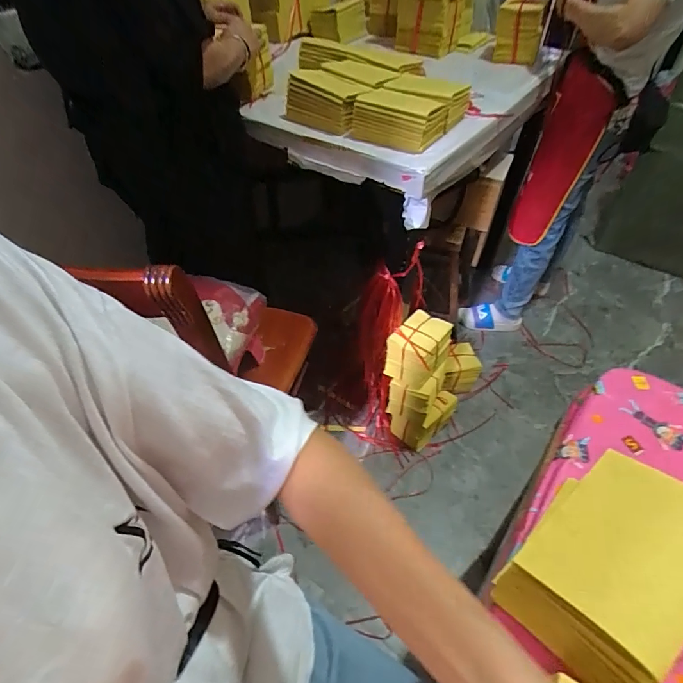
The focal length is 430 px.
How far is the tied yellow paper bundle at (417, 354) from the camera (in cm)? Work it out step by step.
Edges: (431, 315), (400, 383)
Actual span ~ 21.5 cm
Span in the image = sqrt((431 - 400)**2 + (383 - 315)**2) = 75 px
Depth = focal length * actual span / span in the image = 430 * 21.5 / 75 = 123.3 cm
